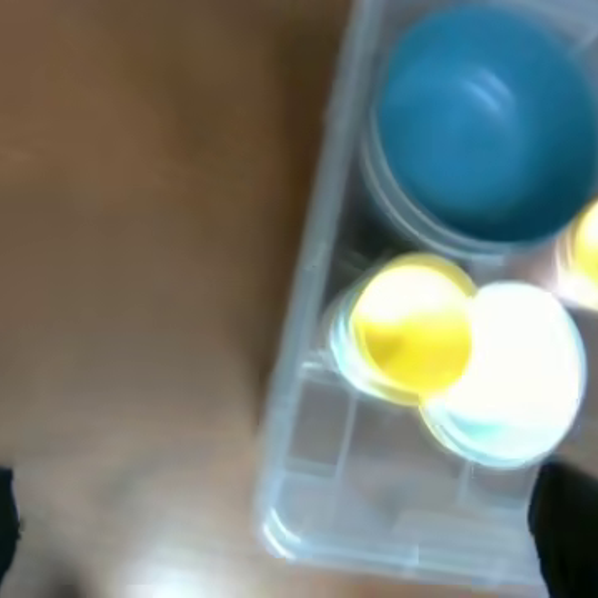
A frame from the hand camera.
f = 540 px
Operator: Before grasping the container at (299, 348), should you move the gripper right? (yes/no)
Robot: yes
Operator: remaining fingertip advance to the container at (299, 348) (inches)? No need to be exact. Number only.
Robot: 11
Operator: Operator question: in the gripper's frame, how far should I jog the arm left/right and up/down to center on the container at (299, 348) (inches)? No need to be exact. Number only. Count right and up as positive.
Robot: 1, -6
